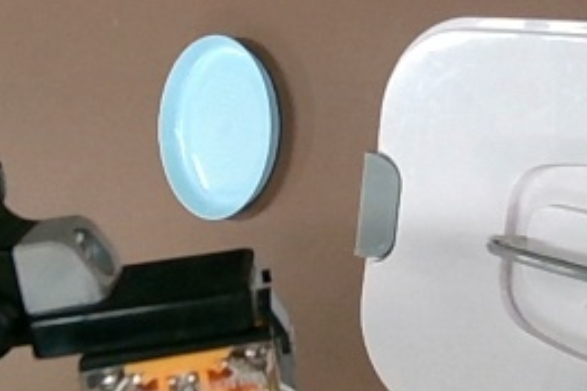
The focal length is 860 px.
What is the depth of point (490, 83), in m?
0.47
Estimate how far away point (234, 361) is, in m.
0.16
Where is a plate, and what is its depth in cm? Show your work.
Pixel: (221, 123)
Opposite edges: (219, 36), (219, 218)
Size in pixels = 218 - 36 = 182 px
Real size ≈ 18.0 cm
Distance = focal length · real size / size in pixels = 860 · 18.0 / 182 = 85.1 cm
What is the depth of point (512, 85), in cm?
45.9
